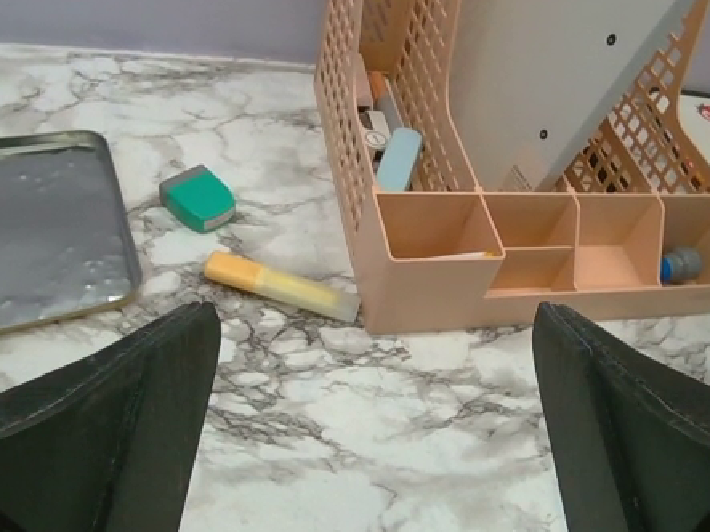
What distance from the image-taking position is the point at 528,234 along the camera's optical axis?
50.7cm

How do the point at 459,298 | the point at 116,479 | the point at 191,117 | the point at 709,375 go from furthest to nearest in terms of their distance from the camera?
the point at 191,117
the point at 709,375
the point at 459,298
the point at 116,479

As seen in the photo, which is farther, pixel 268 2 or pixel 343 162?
pixel 268 2

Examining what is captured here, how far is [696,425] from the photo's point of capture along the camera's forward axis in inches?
2.93

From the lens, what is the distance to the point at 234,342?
455 mm

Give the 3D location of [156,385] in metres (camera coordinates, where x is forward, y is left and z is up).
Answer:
(0.115, 0.035, -0.021)

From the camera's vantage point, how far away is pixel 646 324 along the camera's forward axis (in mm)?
526

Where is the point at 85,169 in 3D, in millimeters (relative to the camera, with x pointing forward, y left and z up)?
(534, 222, 81)

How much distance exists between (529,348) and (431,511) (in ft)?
0.515

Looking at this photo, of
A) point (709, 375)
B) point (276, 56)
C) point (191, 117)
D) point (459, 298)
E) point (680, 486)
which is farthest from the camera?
point (276, 56)

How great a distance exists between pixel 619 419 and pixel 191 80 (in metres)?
0.617

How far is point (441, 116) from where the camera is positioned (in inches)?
20.88

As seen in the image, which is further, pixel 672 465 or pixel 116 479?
pixel 116 479

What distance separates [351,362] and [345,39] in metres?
0.274

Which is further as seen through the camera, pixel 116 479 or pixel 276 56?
pixel 276 56

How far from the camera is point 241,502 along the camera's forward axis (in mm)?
387

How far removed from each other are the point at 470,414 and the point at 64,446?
390 millimetres

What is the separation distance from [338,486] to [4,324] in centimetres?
24.5

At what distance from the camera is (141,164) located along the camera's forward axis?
551 millimetres

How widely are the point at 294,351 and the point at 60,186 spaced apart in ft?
0.777

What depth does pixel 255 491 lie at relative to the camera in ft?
1.286

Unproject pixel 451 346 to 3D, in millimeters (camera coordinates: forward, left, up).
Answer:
(481, -74, -62)

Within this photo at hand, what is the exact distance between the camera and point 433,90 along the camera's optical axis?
0.546 meters
